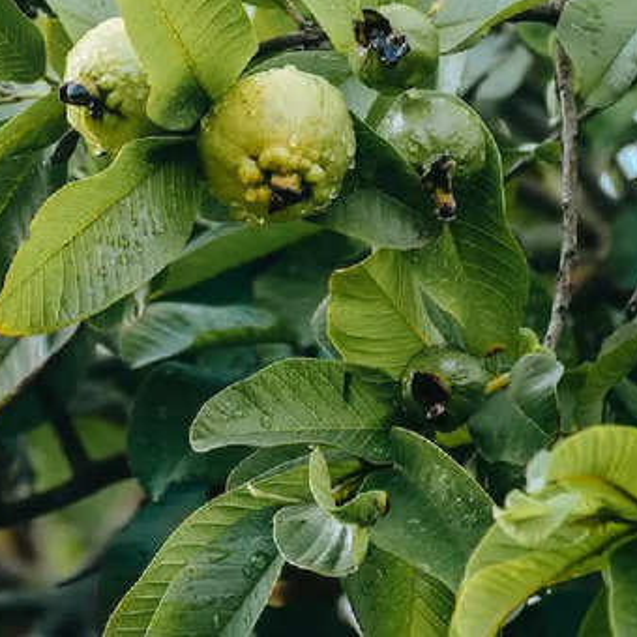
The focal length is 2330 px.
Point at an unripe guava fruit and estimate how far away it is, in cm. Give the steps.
Position in the image: (278, 145)
Edge pixels: (220, 199), (338, 90)
Size in pixels = √((338 − 220)² + (199 − 90)²) = 161 px
Physical size ≈ 5.4 cm
Depth = focal length × physical size / size in pixels = 2330 × 5.4 / 161 = 78.1 cm
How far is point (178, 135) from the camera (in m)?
0.814
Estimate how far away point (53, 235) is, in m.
0.789
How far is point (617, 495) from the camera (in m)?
0.734
